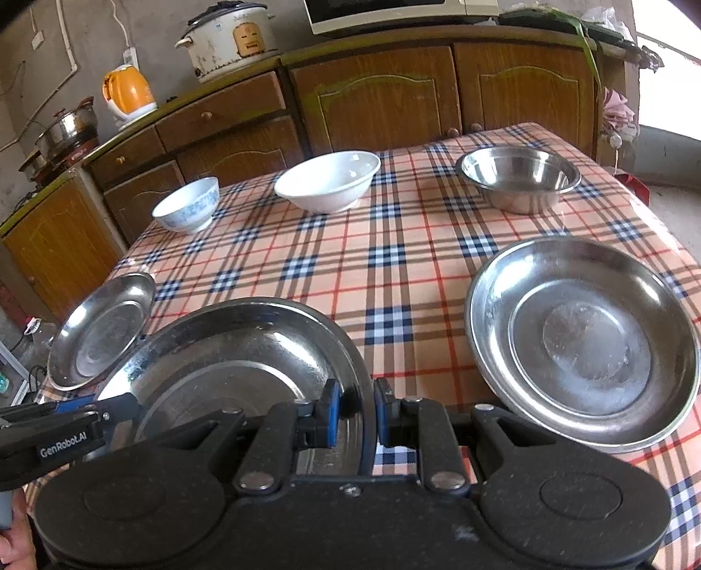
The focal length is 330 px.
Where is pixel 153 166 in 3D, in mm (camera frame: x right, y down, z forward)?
(-591, -421, 780)

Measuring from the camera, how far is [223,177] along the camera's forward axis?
31.95 inches

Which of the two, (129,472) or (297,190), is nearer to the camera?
(129,472)

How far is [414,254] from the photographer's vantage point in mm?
340

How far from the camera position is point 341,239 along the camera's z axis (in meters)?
0.39

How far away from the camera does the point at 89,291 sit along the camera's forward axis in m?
0.95

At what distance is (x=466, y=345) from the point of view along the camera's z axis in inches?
9.65

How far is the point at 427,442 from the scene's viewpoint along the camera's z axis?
7.1 centimetres

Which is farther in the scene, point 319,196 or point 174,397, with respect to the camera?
point 319,196

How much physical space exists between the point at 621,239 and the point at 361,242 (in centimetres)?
32.0

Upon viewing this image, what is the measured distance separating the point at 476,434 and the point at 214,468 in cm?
6.8

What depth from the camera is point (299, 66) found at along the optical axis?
1.935 feet

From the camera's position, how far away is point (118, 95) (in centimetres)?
67.9

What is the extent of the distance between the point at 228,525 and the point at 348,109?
2.599ft

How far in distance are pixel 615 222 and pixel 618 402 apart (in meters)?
0.26

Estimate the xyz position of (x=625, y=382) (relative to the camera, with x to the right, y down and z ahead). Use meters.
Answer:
(0.209, 0.056, 0.179)

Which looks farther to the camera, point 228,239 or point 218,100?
point 218,100

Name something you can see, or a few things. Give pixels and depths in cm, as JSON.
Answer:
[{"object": "white rice cooker", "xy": [230, 39], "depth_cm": 63.7}, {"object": "orange kettle", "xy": [127, 89], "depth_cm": 69.5}]
